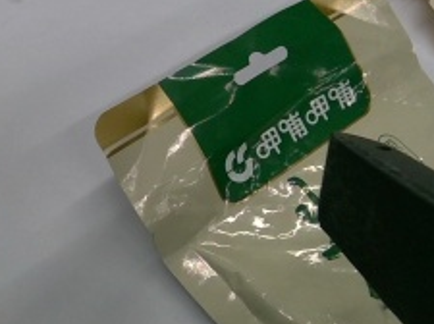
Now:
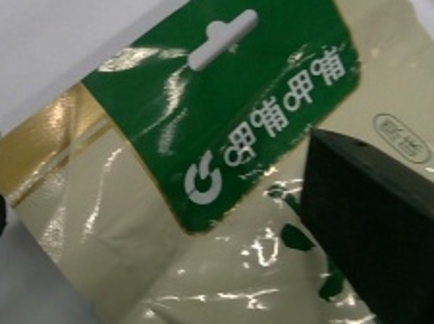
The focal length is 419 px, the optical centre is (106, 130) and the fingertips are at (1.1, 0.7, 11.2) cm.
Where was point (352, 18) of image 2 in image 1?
[363, 60]
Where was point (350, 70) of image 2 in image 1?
[360, 99]
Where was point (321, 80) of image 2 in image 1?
[336, 103]
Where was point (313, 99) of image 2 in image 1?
[329, 117]
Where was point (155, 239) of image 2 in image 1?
[201, 200]
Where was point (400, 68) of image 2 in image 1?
[403, 102]
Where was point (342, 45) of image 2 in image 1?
[354, 79]
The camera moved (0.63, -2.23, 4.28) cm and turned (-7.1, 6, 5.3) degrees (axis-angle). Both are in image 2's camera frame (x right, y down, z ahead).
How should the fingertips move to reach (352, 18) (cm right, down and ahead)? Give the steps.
In image 1: (363, 60)
Lens distortion: small
With the camera's turn undone = (363, 60) rotated by (7.1, -6, -5.3) degrees = (303, -10)
Shift in x = 303 − 352 = -49 px
Pixels from centre = 303 − 106 = 197 px
Depth = (focal length × move right − pixels from centre × move ahead) ÷ shift = (419 × 0.63 − 197 × 4.28) ÷ (-49) = (263.97 − 843.16) ÷ (-49) = -579.19 ÷ (-49) = 11.8 cm
Right of the camera = (x − centre x) × depth ÷ focal length = (352 − 106) × 11.8 ÷ 419 = 6.9 cm
Down from the camera = (y − centre y) × depth ÷ focal length = (18 − 130) × 11.8 ÷ 419 = -3.2 cm
From the fingertips = (right, down, depth) − fingertips = (6.9, -3.2, 11.8) − (1.1, 0.7, 11.2) = (5.8, -3.9, 0.6) cm
If I closed now, would that point be between the fingertips? no
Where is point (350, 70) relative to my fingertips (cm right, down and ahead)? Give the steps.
In image 1: (360, 99)
Lens distortion: small
With the camera's turn undone = (360, 99) rotated by (7.1, -6, -5.3) degrees = (302, 29)
Shift in x = 302 − 350 = -48 px
Pixels from centre = 302 − 106 = 196 px
Depth = (focal length × move right − pixels from centre × move ahead) ÷ shift = (419 × 0.63 − 196 × 4.28) ÷ (-48) = (263.97 − 838.88) ÷ (-48) = -574.91 ÷ (-48) = 12.0 cm
Right of the camera = (x − centre x) × depth ÷ focal length = (350 − 106) × 12.0 ÷ 419 = 7.0 cm
Down from the camera = (y − centre y) × depth ÷ focal length = (70 − 130) × 12.0 ÷ 419 = -1.7 cm
From the fingertips = (right, down, depth) − fingertips = (7.0, -1.7, 12.0) − (1.1, 0.7, 11.2) = (5.9, -2.4, 0.8) cm
If I closed now, would that point be between the fingertips? no
